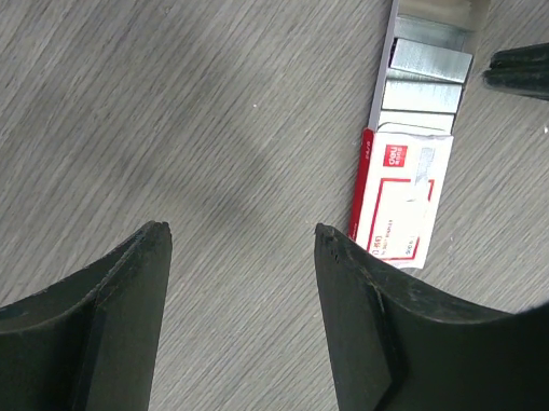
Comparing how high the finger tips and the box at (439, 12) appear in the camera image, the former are lower.
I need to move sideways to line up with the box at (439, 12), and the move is 3.2 in right.
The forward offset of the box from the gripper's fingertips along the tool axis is 3.2 in.
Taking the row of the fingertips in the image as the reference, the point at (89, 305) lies below it.
